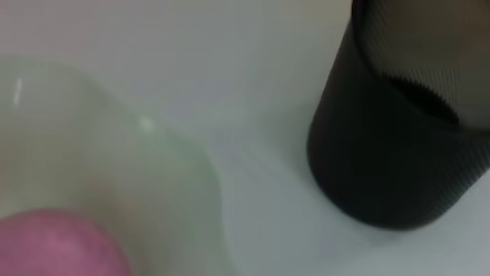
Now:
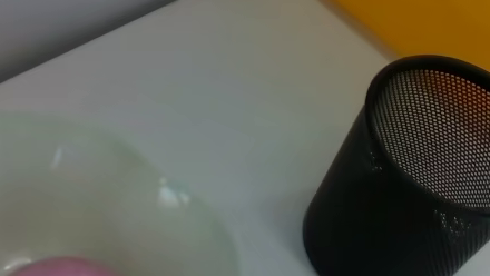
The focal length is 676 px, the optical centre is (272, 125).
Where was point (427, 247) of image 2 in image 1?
[433, 168]
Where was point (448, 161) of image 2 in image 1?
[462, 61]
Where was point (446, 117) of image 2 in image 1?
[457, 10]
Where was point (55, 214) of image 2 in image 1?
[28, 158]
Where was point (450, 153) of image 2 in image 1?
[464, 51]
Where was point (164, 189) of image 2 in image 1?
[136, 125]
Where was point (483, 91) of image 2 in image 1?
out of view
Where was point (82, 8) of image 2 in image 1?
out of view
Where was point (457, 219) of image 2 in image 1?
[462, 141]
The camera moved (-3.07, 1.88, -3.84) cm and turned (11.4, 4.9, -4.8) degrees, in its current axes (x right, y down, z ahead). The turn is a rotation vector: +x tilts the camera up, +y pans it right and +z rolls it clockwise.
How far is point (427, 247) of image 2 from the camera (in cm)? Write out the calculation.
In image 1: (433, 168)
Lens distortion: small
Without the rotation = (433, 168) rotated by (-11.4, -4.9, 4.8) degrees = (367, 316)
Shift in y = 316 - 247 = 69 px
Pixels from centre = 316 - 125 = 191 px
Depth = (focal length * move down - pixels from centre * move ahead) / shift = (676 * 1.88 - 191 * (-3.84)) / 69 = (1270.88 - (-733.44)) / 69 = 2004.32 / 69 = 29.0 cm
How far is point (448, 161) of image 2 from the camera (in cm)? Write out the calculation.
In image 1: (462, 61)
Lens distortion: small
Without the rotation = (462, 61) rotated by (-11.4, -4.9, 4.8) degrees = (400, 209)
Shift in x = 400 - 448 = -48 px
Pixels from centre = 400 - 272 = 128 px
Depth = (focal length * move right - pixels from centre * move ahead) / shift = (676 * (-3.07) - 128 * (-3.84)) / (-48) = (-2075.32 - (-491.52)) / (-48) = -1583.8 / (-48) = 33.0 cm
